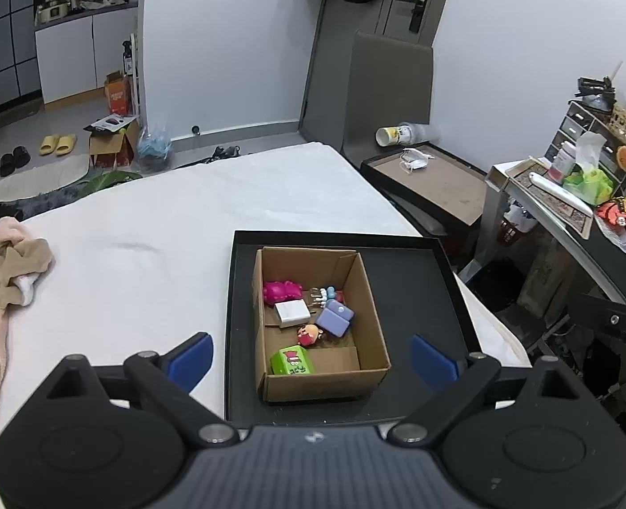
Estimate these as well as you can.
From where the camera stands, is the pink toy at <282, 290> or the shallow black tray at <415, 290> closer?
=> the pink toy
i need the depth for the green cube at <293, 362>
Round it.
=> 16 in
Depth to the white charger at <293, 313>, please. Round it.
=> 19 in
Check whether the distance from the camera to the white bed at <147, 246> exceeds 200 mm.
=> yes
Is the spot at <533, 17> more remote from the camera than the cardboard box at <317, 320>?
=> yes
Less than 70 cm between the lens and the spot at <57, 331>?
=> yes
